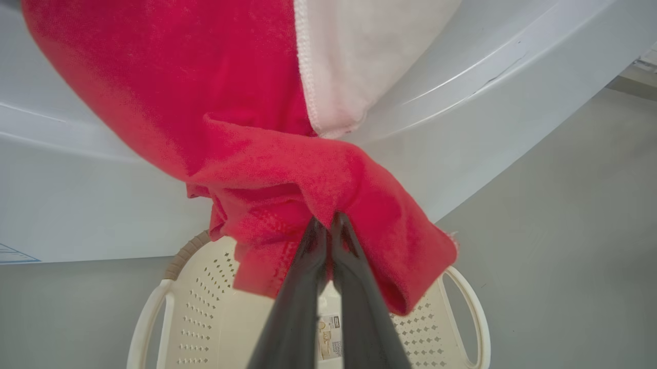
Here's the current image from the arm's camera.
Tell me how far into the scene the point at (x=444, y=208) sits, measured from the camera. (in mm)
343 mm
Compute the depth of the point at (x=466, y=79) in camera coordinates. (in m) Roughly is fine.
0.17 m
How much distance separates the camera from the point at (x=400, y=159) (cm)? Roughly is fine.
23 cm
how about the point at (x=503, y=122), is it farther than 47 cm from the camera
nope
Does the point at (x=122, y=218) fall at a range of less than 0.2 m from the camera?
nope
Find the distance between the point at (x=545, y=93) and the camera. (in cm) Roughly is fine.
18 cm
